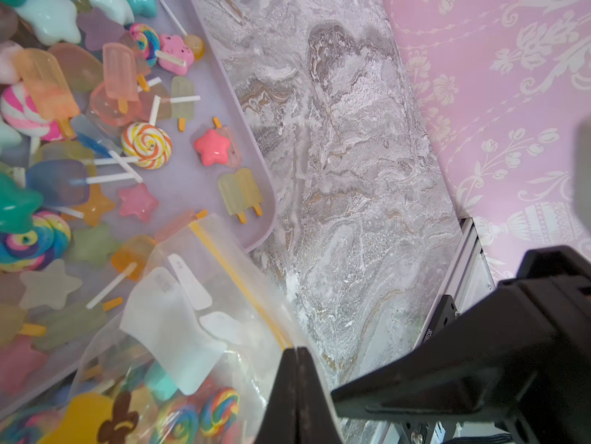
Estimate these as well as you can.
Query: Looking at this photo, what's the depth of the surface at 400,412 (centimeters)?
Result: 10.3
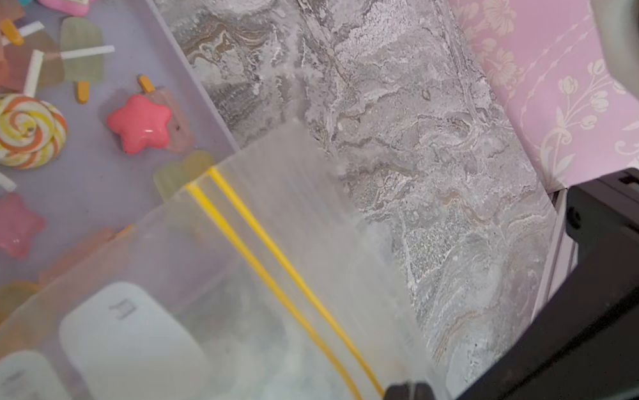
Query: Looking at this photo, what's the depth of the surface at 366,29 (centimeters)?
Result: 34.9
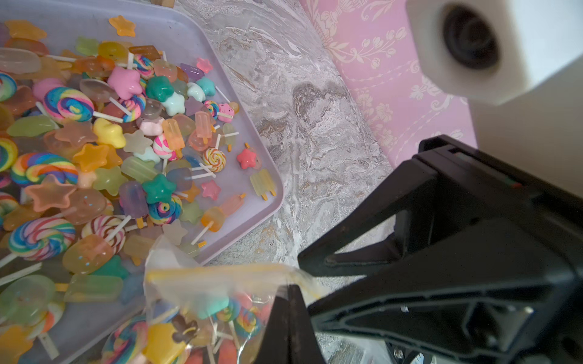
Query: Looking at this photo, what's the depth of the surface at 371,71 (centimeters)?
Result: 54.7
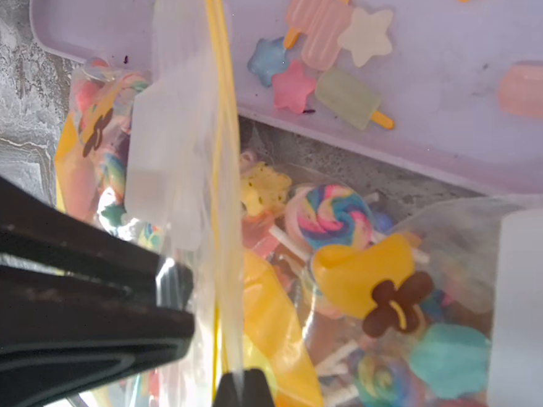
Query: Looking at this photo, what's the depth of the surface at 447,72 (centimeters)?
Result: 15.1
